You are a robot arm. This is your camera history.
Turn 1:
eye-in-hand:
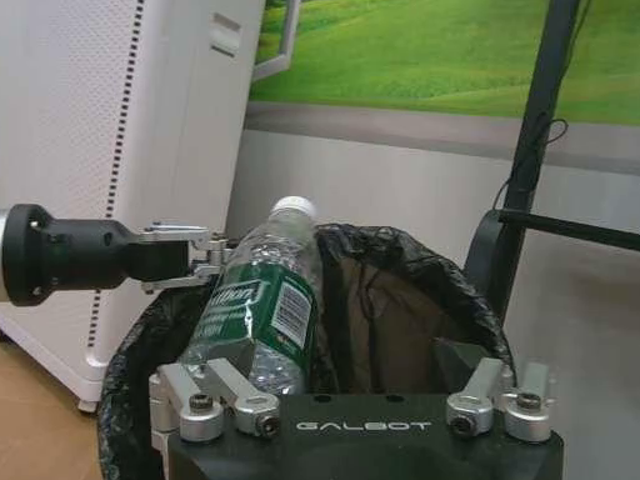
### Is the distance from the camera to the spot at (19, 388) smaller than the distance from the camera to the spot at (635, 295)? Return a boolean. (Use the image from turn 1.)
False

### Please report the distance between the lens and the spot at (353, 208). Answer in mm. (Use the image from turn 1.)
Around 1219 mm.

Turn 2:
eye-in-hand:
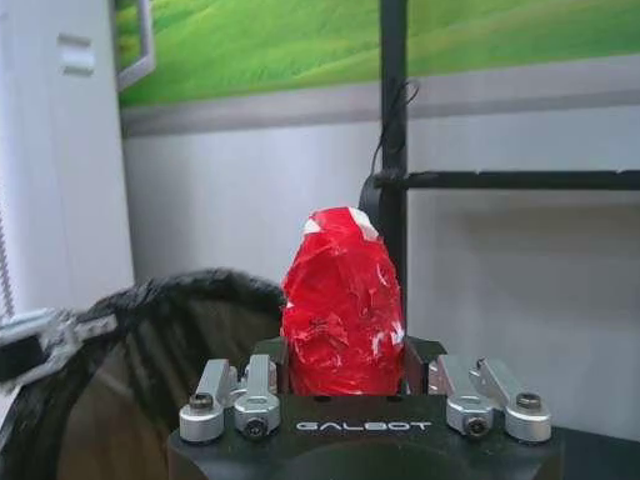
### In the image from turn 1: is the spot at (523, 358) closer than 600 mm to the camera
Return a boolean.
False

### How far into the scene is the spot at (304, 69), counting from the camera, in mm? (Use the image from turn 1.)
Around 1325 mm.

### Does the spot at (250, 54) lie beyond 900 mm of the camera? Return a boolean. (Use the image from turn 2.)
True

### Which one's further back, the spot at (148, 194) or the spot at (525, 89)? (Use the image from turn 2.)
The spot at (148, 194).

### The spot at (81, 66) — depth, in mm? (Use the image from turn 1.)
Around 1019 mm.

